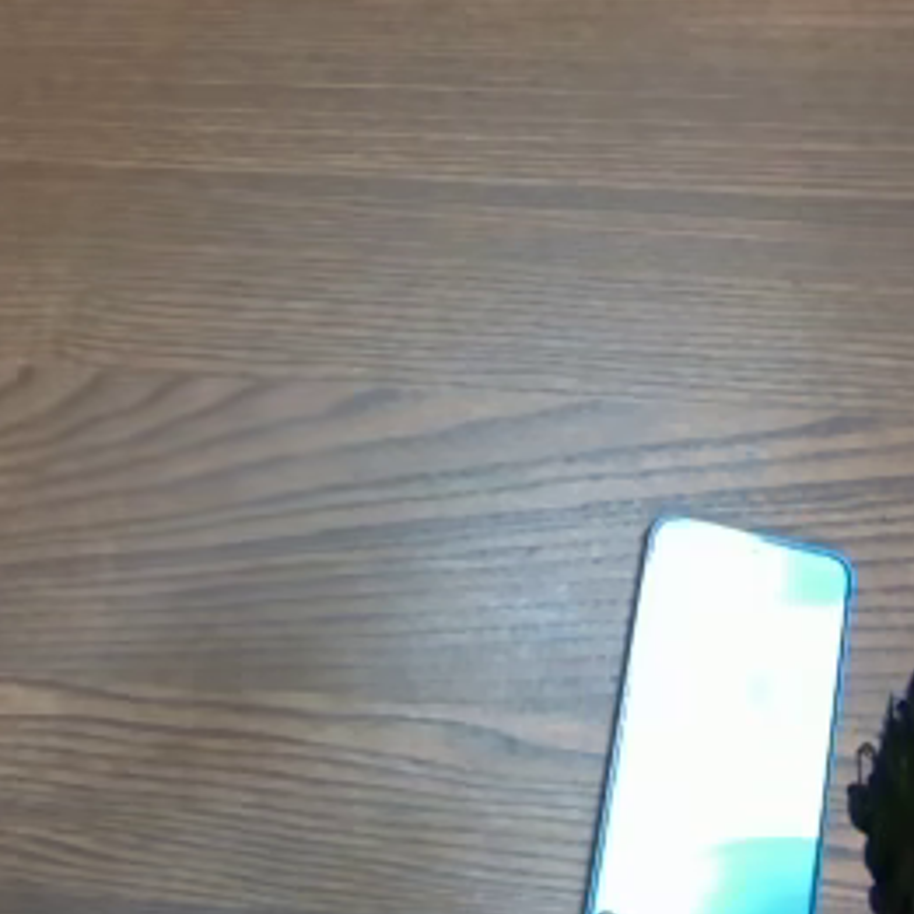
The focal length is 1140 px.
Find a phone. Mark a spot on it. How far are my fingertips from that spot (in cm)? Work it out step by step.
Where the fingertips would meet: at (345, 751), depth: about 9.5 cm
Phone: at (716, 796), depth: about 39.8 cm
Forward = object depth - fingertip depth = 39.8 - 9.5 = 30.3 cm
Right of the fingertips: about 12.7 cm
Down from the fingertips: about 12.4 cm
Total distance = sqrt(forward^2 + right^2 + down^2) = sqrt(30.3^2 + 12.7^2 + 12.4^2) = 35.1 cm
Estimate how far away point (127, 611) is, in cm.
42.7
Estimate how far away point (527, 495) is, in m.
0.438
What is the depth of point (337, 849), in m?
0.401
